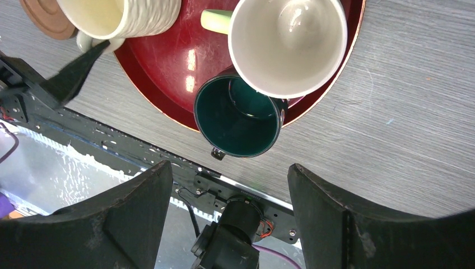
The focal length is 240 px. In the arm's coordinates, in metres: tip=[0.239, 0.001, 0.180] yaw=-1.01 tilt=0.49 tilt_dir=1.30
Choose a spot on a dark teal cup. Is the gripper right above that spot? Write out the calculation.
Dark teal cup: at (237, 117)
Spot straight below the gripper: (280, 85)
Gap right in the image ≈ -0.047 m
Gap up in the image ≈ -0.040 m
Image right, in the arm's axes = (cos(yaw), sin(yaw)) = (cos(-1.01), sin(-1.01)) = (0.532, -0.847)
Image up, in the arm's axes = (-sin(yaw), cos(yaw)) = (0.847, 0.532)
Move = gap right × image right + gap up × image up = -0.047 × (0.532, -0.847) + (-0.040) × (0.847, 0.532) = (-0.059, 0.019) m
Goal = tip + move = (0.239, 0.001) + (-0.059, 0.019) = (0.180, 0.020) m
Length of the move = √((-0.059)² + 0.019²) = 0.062 m
Lined up (within 0.02 m)? 0.062 ≥ 0.02, so no
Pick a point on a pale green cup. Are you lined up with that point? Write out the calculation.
Pale green cup: at (285, 45)
Spot straight below the gripper: (280, 85)
Gap right in the image ≈ 0.004 m
Gap up in the image ≈ 0.047 m
Image right, in the arm's axes = (cos(yaw), sin(yaw)) = (cos(-1.01), sin(-1.01)) = (0.532, -0.847)
Image up, in the arm's axes = (-sin(yaw), cos(yaw)) = (0.847, 0.532)
Move = gap right × image right + gap up × image up = 0.004 × (0.532, -0.847) + 0.047 × (0.847, 0.532) = (0.042, 0.022) m
Goal = tip + move = (0.239, 0.001) + (0.042, 0.022) = (0.281, 0.023) m
Length of the move = √(0.042² + 0.022²) = 0.047 m
Lined up (within 0.02 m)? 0.047 ≥ 0.02, so no
